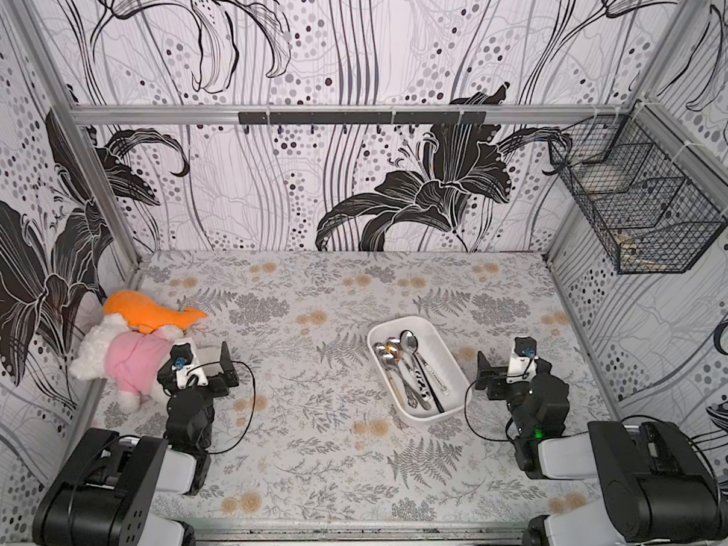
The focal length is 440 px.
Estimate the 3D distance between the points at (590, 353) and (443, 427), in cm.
46.4
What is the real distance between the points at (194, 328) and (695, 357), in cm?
103.7
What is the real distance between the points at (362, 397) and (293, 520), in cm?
28.3
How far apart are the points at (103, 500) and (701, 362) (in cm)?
97.3
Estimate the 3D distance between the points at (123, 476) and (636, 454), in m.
0.558
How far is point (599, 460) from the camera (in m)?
0.509
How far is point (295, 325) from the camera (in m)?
1.096
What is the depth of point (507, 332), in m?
1.080
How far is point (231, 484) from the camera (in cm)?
85.3
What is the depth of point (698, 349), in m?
0.799
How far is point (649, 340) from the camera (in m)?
0.916
